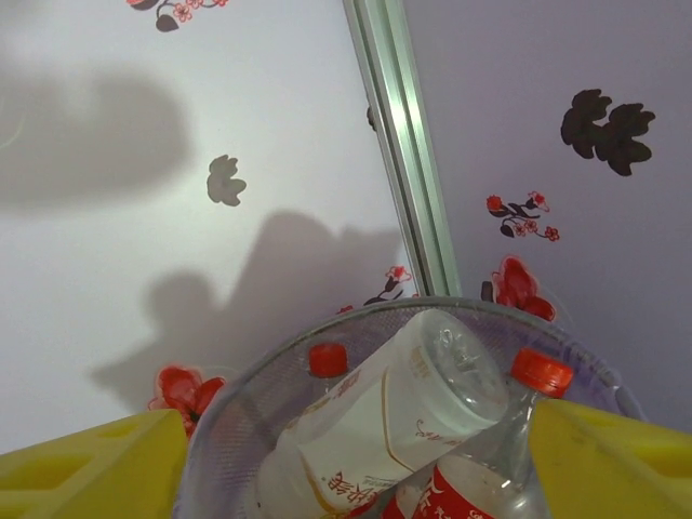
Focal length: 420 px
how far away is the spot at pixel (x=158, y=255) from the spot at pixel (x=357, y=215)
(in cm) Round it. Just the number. 18
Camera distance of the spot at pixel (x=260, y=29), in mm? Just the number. 330
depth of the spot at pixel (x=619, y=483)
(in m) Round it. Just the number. 0.06
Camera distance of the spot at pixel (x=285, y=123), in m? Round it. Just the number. 0.36
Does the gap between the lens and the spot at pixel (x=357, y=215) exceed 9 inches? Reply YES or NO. YES
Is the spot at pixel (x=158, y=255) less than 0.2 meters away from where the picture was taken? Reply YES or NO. NO
